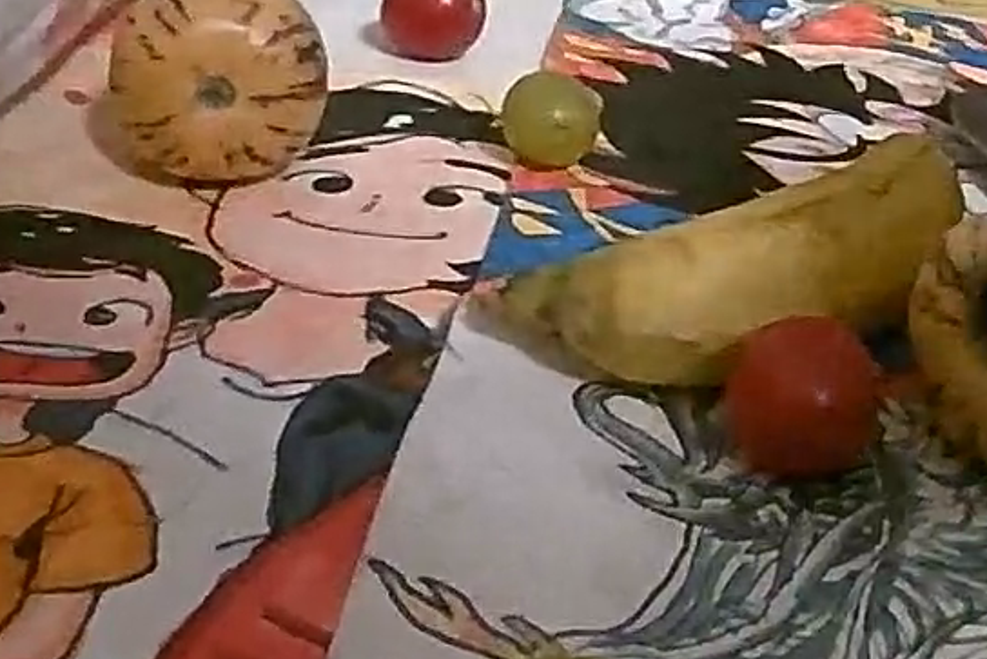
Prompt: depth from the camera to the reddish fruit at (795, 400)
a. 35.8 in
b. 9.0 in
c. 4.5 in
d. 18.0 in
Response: b.

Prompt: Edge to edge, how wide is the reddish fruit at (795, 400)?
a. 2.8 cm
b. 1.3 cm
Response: a.

